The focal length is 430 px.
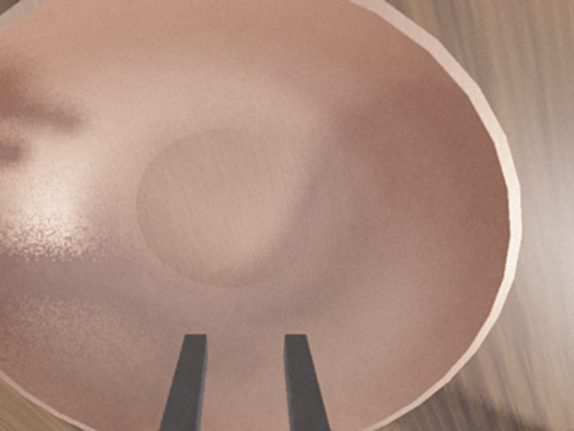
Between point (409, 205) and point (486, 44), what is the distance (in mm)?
63

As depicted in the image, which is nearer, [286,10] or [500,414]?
[286,10]

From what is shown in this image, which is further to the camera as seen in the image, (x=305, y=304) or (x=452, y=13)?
(x=305, y=304)

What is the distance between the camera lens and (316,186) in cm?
18.0

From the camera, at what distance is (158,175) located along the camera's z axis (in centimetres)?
17.4

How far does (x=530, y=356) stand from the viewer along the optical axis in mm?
243

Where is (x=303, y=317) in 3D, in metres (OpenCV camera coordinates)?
(0.007, 0.049, 0.207)

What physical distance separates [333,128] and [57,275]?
130 millimetres

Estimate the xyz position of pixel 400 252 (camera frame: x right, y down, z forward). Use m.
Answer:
(0.046, 0.015, 0.181)

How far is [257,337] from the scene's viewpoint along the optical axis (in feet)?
0.689

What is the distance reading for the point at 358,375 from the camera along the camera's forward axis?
194mm

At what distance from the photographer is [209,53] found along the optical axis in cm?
14.0

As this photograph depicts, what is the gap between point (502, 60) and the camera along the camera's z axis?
16.4 cm

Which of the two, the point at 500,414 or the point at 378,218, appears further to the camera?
the point at 500,414

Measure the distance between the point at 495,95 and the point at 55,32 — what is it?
6.05 inches

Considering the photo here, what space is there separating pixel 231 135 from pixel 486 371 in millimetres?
195

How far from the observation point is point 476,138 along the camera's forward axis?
0.128m

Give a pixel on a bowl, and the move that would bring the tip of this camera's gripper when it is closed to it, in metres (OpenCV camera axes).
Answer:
(214,206), offset (-0.019, -0.043, 0.057)
